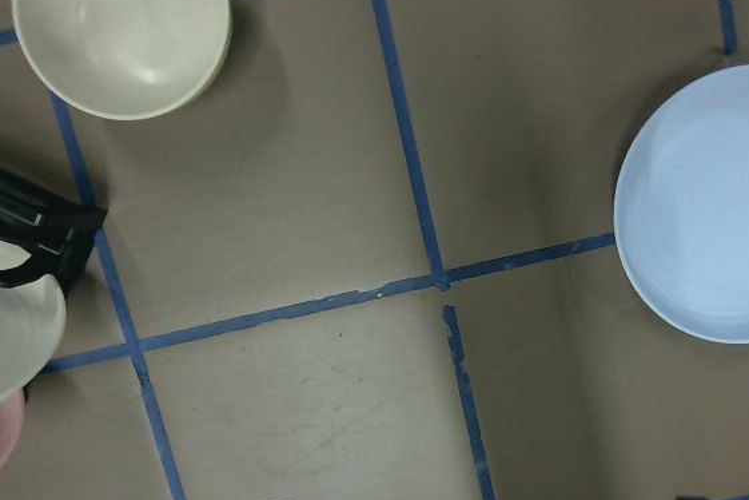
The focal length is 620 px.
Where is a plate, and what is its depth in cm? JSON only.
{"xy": [734, 202], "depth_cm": 46.9}
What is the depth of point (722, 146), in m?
0.462
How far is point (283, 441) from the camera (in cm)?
49.0
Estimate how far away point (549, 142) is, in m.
0.461
